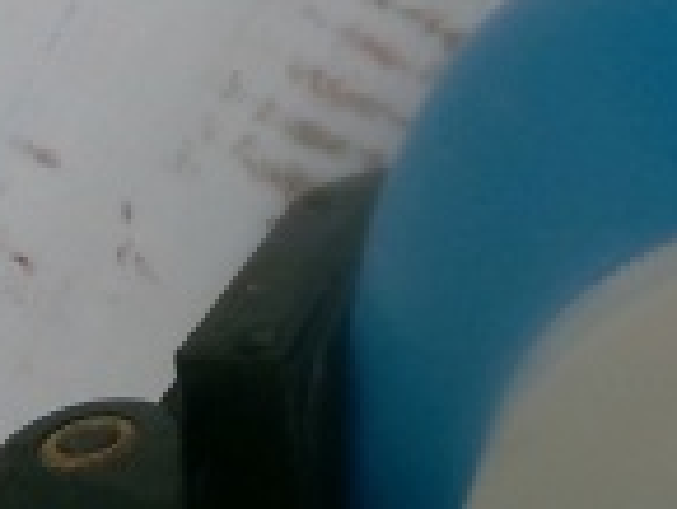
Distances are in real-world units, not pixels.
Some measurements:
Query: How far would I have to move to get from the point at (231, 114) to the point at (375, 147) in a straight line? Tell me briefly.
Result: 3.3 centimeters or so.
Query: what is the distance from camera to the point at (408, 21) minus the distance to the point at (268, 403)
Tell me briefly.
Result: About 15.6 centimeters.
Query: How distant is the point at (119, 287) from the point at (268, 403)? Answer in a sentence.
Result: It comes to 18.2 centimeters.
